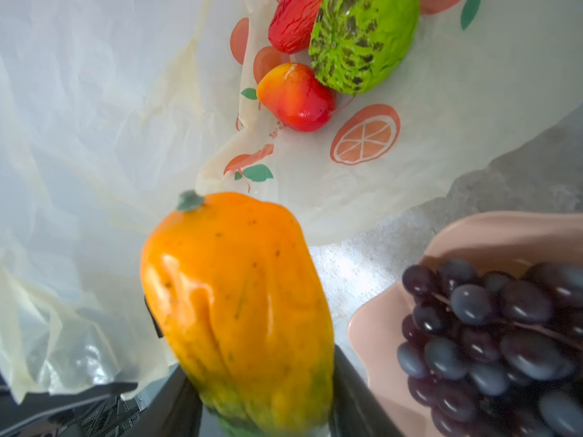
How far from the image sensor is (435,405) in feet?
0.48

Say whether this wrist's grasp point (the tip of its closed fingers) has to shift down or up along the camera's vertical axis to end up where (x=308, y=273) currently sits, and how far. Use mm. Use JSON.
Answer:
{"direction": "up", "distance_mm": 35}

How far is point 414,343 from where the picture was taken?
152 mm

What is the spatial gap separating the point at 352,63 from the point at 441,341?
16.9 centimetres

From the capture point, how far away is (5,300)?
0.08 m

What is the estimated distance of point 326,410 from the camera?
0.252 feet

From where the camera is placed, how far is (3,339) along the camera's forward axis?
0.08 meters

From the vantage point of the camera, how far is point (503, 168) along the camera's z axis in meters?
0.18

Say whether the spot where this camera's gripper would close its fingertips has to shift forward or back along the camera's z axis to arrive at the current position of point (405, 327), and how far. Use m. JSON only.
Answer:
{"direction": "forward", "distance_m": 0.067}

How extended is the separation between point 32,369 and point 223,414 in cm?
8.1

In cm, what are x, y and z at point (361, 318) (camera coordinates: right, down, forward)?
(4.9, 6.7, 18.2)

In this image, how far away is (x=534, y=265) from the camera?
14.1 centimetres

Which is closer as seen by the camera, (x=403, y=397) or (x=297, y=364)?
(x=297, y=364)

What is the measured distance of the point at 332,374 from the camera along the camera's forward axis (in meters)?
0.08

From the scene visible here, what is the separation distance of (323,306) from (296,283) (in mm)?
13

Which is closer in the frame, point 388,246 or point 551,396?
point 551,396

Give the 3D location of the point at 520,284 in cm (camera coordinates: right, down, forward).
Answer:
(10.6, 2.9, 12.6)

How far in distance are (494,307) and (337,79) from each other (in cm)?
16.4

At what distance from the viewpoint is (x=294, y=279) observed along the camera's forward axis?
7.1cm

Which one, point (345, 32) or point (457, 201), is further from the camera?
point (457, 201)

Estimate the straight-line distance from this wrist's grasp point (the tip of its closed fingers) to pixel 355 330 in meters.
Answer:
0.11

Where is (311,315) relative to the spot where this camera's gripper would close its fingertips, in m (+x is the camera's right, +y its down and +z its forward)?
(0.015, -0.024, -0.022)

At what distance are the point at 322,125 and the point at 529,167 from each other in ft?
0.47

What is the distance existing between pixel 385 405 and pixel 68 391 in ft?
0.69

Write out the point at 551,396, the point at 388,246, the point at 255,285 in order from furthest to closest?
the point at 388,246
the point at 551,396
the point at 255,285

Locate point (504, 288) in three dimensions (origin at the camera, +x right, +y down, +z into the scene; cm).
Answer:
(10.2, 3.1, 12.9)

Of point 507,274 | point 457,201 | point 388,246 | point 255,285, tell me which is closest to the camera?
point 255,285
